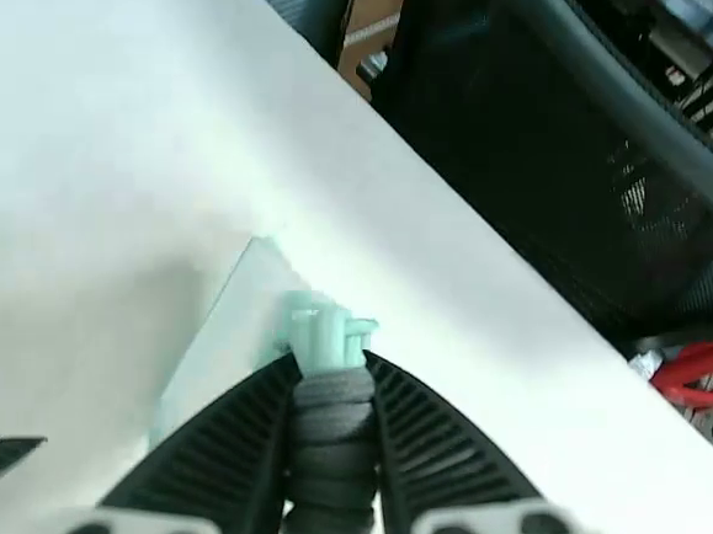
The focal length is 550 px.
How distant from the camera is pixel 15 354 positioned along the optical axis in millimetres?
329

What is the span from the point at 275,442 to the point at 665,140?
0.333 meters

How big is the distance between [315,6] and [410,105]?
716 mm

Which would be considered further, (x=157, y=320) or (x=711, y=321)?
(x=711, y=321)

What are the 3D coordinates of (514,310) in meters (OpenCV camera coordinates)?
(0.132, 0.037, 0.464)

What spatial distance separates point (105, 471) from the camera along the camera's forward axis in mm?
318

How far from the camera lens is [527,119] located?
1.599 ft

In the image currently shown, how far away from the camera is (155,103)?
43.7cm

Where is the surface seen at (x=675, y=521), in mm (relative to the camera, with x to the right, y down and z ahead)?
(248, 198, 427)

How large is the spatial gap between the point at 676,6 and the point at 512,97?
704 millimetres

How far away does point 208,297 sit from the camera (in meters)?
0.383

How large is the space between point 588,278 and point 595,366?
120 millimetres

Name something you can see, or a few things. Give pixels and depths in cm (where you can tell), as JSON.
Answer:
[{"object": "dark braided cord", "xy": [326, 437]}, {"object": "green slider", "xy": [324, 335], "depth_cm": 12.0}, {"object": "pouch", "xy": [223, 346]}]

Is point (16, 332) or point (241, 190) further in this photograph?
point (241, 190)

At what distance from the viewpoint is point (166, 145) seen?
16.72 inches

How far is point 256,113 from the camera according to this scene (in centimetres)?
46.5

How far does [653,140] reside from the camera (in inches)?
13.60
